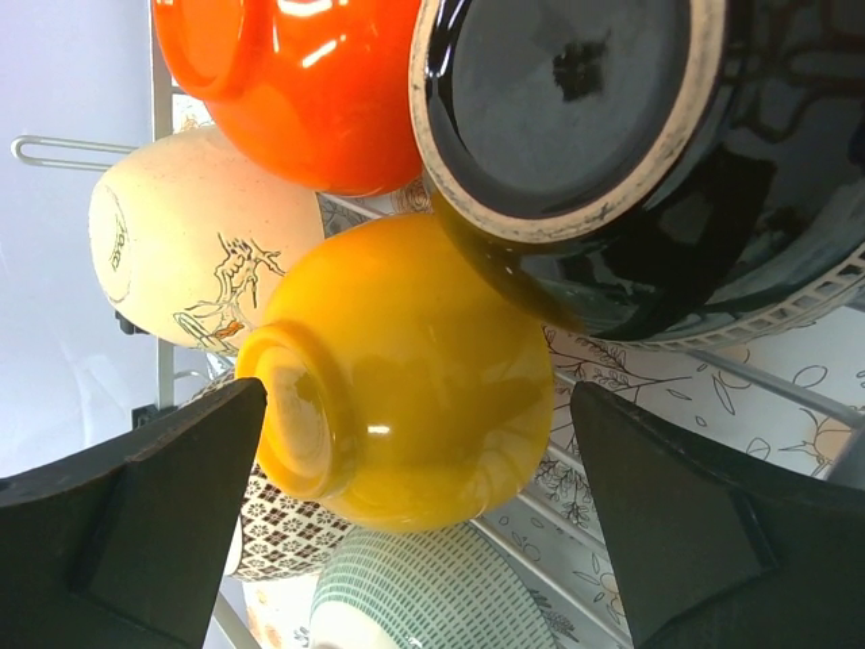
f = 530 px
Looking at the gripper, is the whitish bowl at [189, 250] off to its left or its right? left
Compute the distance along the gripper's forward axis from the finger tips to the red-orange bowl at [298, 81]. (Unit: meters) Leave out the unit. 0.058
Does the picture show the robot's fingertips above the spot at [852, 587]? yes
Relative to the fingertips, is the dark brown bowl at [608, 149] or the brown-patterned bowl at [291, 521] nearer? dark brown bowl
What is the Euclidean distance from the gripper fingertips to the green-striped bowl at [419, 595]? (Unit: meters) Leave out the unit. 0.073
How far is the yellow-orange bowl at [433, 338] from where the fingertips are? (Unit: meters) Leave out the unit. 0.020
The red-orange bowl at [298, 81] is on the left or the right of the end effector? left
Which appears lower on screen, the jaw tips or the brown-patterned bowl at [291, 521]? the brown-patterned bowl at [291, 521]
